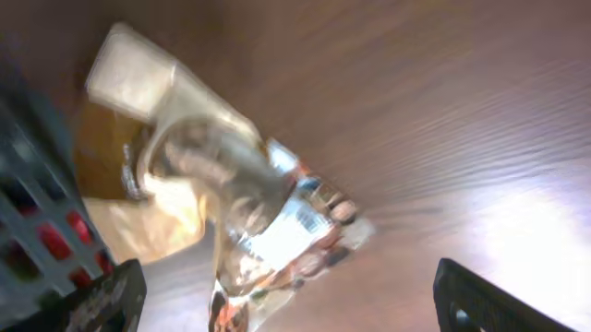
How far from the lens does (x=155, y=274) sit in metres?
0.29

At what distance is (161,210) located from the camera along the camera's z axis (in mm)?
215

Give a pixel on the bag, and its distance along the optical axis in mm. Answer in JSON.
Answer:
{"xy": [231, 199], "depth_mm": 205}

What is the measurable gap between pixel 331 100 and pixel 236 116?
0.07 metres

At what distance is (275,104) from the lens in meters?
0.22

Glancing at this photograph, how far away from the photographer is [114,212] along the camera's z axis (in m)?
0.19

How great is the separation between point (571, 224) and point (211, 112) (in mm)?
268

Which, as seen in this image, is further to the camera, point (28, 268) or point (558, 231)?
point (558, 231)

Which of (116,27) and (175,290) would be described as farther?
(175,290)

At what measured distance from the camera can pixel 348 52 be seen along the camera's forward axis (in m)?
0.20

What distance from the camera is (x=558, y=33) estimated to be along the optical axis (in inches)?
6.89

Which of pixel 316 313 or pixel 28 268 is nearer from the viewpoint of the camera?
pixel 28 268

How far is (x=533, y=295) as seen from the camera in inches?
8.92

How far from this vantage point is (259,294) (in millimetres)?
217

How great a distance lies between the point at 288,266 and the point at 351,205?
0.215 ft

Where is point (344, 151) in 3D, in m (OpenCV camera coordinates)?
(0.038, -0.010, 0.218)

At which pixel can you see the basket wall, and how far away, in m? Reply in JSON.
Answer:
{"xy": [38, 212], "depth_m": 0.193}

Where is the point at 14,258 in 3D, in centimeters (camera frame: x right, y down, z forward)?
(-16.1, 5.4, 17.1)

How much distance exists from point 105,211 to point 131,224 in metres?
0.02
